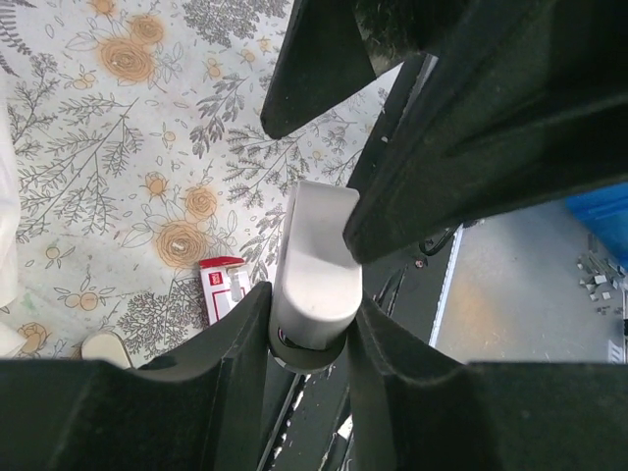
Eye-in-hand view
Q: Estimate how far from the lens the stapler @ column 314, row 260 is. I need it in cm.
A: Approximately 11.2 centimetres.
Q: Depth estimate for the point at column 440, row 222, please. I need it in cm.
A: That's 10.1 centimetres.
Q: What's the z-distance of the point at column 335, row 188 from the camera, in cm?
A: Around 13.9 centimetres.
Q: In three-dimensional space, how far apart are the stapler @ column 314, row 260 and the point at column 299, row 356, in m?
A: That's roughly 0.030 metres.
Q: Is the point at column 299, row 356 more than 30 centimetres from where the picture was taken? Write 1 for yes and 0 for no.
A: 0
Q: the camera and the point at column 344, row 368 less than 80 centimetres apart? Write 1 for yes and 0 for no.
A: 1
